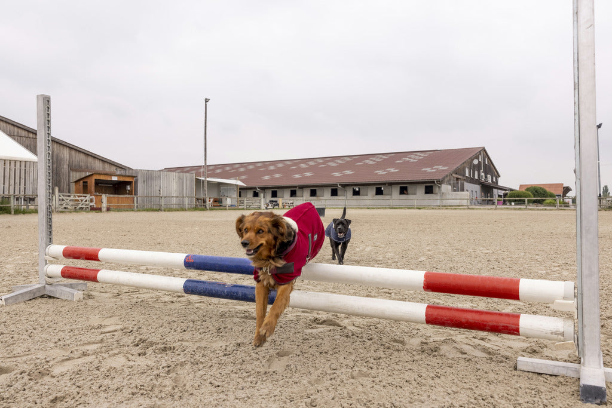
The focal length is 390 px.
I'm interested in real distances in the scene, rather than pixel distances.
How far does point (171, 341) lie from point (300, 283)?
7.17ft

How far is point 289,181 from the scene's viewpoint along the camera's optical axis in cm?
3825

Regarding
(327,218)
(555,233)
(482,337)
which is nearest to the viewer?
(482,337)

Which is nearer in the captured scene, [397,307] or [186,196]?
[397,307]

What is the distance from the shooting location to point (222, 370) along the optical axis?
2.34 m

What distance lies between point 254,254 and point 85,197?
25.8 m

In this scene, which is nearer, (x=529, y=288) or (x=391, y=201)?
(x=529, y=288)

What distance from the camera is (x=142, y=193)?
2939 centimetres

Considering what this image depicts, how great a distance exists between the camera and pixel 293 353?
8.51 feet

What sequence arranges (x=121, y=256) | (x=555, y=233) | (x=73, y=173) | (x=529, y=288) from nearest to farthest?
(x=529, y=288) < (x=121, y=256) < (x=555, y=233) < (x=73, y=173)

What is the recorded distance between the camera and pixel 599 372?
6.66 feet

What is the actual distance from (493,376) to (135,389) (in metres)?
2.02

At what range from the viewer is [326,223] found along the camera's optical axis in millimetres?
15008

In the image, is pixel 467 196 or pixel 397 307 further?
pixel 467 196

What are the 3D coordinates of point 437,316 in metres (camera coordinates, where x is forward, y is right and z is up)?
(2.41, 0.82, -0.70)

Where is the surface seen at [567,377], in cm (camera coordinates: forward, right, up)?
(224, 151, -101)

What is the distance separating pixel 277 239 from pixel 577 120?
187cm

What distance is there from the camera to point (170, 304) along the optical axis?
3764 mm

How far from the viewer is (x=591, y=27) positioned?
2.11 m

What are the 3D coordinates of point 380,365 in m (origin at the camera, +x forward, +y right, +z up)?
(2.41, 0.46, -1.01)

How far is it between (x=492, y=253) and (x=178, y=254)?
5457 millimetres

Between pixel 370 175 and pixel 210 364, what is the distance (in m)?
34.4

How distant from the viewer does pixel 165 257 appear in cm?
353
